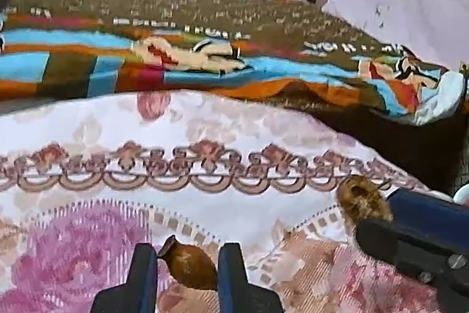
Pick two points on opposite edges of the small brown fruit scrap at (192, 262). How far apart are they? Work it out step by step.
True size ≈ 1.4 cm
Edge pixels: (177, 282), (203, 250)
Size in the image = √((203 − 177)² + (282 − 250)²) = 41 px
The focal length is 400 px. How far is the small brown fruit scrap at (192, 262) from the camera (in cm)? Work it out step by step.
Depth = focal length × true size ÷ size in the image = 400 × 1.4 ÷ 41 = 13.7 cm
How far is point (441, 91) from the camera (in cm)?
75.5
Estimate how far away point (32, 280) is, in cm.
16.6
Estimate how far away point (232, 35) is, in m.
1.08
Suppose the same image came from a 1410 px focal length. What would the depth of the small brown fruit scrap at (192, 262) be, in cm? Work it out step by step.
Depth = focal length × true size ÷ size in the image = 1410 × 1.4 ÷ 41 = 48.1 cm
